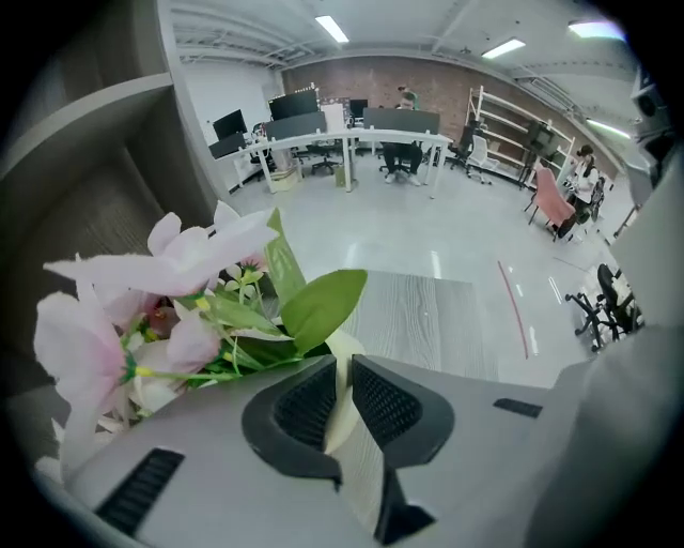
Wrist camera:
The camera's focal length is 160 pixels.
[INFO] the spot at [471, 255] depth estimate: 125.7 centimeters.
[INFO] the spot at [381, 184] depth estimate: 218.0 centimeters.
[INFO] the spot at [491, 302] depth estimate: 97.8 centimeters.
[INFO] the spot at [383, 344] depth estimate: 19.1 centimeters.
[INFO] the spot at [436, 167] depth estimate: 259.8 centimeters.
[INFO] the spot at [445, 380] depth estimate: 6.1 centimeters.
